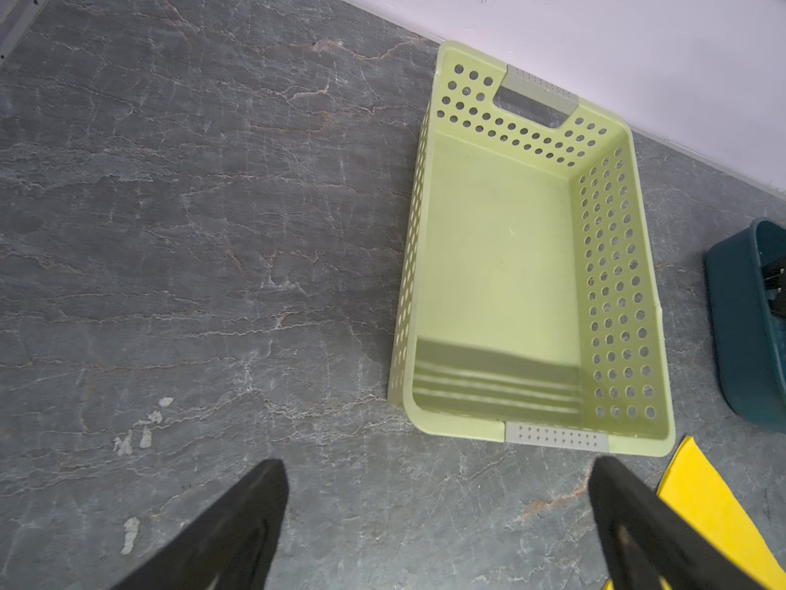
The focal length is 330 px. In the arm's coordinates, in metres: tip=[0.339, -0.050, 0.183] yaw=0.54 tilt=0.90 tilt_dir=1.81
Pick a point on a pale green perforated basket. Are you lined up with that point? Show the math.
Pale green perforated basket: at (529, 349)
Going straight down, the gripper lands at: (348, 451)
Offset right in the picture ≈ 0.163 m
Offset up in the picture ≈ 0.079 m
Picture right, in the arm's axes = (cos(yaw), sin(yaw)) = (cos(0.54), sin(0.54)) = (0.858, 0.514)
Picture up, in the arm's axes = (-sin(yaw), cos(yaw)) = (-0.514, 0.858)
Move = offset right × picture right + offset up × picture up = 0.163 × (0.858, 0.514) + 0.079 × (-0.514, 0.858) = (0.099, 0.152) m
Goal = tip + move = (0.339, -0.050) + (0.099, 0.152) = (0.438, 0.102) m
Length of the move = √(0.099² + 0.152²) = 0.181 m
Lined up (within 0.02 m)? 0.181 ≥ 0.02, so no
